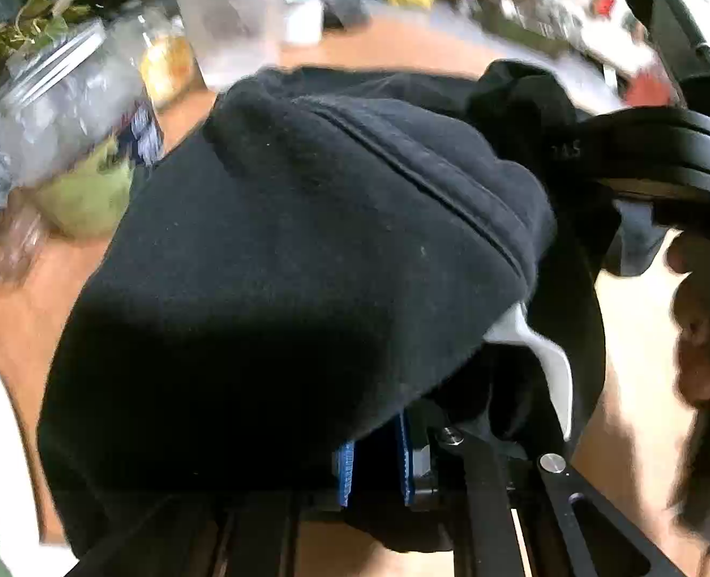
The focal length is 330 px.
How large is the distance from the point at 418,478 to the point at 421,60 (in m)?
0.34

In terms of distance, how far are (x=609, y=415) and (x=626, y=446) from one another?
0.02 metres

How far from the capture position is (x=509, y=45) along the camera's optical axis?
47.87 inches

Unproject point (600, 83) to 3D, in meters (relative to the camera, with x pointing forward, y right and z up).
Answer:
(1.178, 1.357, 1.164)

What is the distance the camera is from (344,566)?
100 millimetres

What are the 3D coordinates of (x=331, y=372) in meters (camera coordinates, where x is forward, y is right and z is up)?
(0.068, -0.005, -0.018)

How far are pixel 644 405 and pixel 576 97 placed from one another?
1.54m

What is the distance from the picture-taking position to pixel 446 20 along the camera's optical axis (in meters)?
1.30

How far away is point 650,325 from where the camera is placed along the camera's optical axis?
15.2cm

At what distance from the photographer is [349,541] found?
0.11 meters

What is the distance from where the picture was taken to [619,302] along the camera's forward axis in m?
0.16

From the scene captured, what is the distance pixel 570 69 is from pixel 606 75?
34.2 cm

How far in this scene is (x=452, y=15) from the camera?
1348mm

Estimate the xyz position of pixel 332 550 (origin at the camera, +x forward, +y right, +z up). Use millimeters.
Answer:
(104, -11, -108)

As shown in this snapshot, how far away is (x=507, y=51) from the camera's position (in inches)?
45.85

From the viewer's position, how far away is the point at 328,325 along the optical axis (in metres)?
0.07
